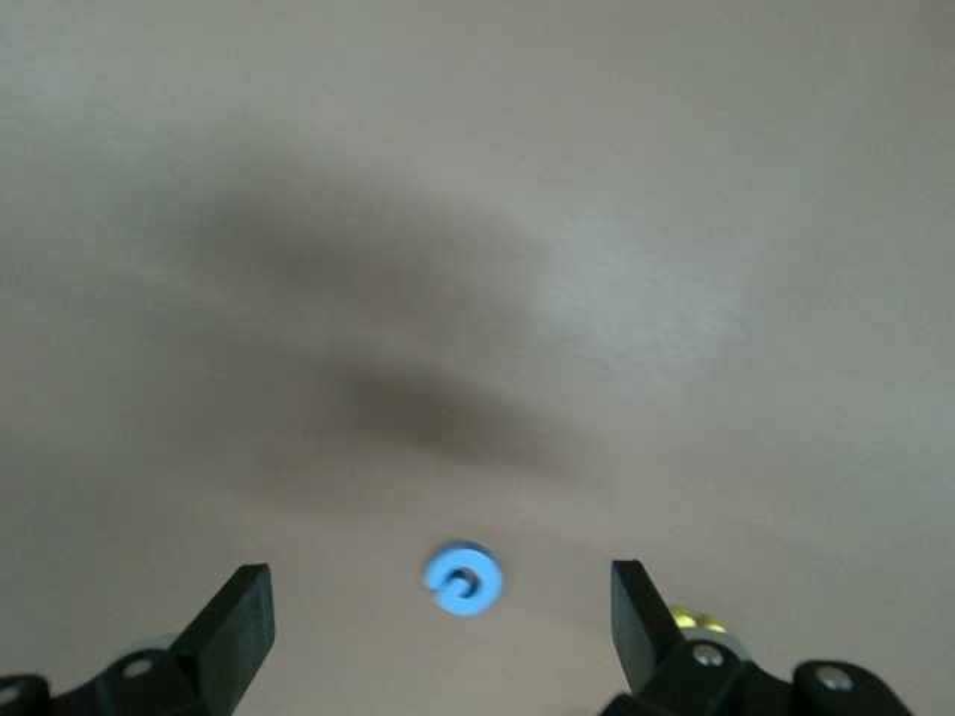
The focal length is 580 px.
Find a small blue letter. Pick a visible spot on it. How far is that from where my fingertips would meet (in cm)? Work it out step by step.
Where the fingertips would meet: pixel (442, 570), depth ≈ 16.4 cm
Small blue letter: pixel (463, 578), depth ≈ 25.8 cm
Ahead = object depth - fingertip depth = 25.8 - 16.4 = 9.4 cm
Right of the fingertips ≈ 0.3 cm
Down from the fingertips ≈ 3.8 cm
Straight-line distance = √(ahead² + right² + down²) = √(9.4² + 0.3² + 3.8²) = 10.1 cm
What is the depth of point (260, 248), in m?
0.239
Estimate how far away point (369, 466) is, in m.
0.255
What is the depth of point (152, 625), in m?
0.264
